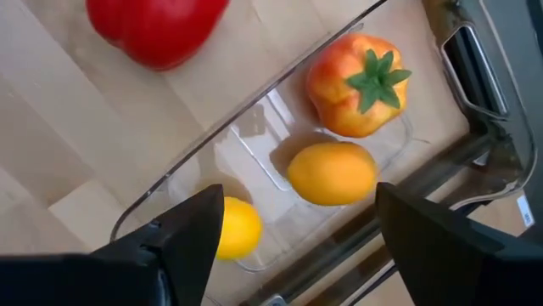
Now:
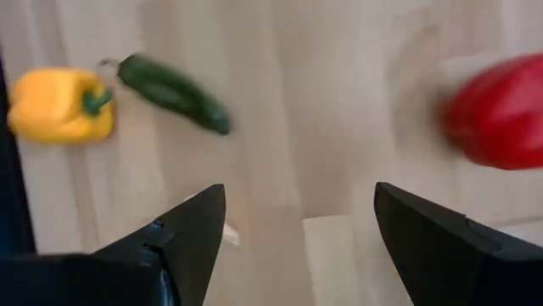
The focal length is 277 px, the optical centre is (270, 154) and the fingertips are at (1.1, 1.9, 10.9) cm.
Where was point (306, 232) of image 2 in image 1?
[59, 217]
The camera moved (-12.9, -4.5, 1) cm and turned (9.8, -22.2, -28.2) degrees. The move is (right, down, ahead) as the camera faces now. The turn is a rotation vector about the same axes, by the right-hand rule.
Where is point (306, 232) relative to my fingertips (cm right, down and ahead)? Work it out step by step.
In image 1: (59, 217)
Lens distortion: small
With the camera's turn undone = (59, 217) rotated by (-9.8, 22.2, 28.2) degrees = (176, 183)
Shift in x = 176 - 306 = -130 px
Pixels from centre = 176 - 270 = -94 px
Depth = (focal length * move right - pixels from centre * move ahead) / shift = (277 * (-12.9) - (-94) * 1) / (-130) = (-3573.3 - (-94)) / (-130) = -3479.3 / (-130) = 26.8 cm
Right of the camera = (x - centre x) * depth / focal length = (306 - 270) * 26.8 / 277 = 3.5 cm
Down from the camera = (y - centre y) * depth / focal length = (232 - 154) * 26.8 / 277 = 7.5 cm
From the fingertips = (right, down, depth) - fingertips = (3.5, 7.5, 26.8) - (1.1, 1.9, 10.9) = (2.4, 5.6, 15.9) cm
Between the fingers? no
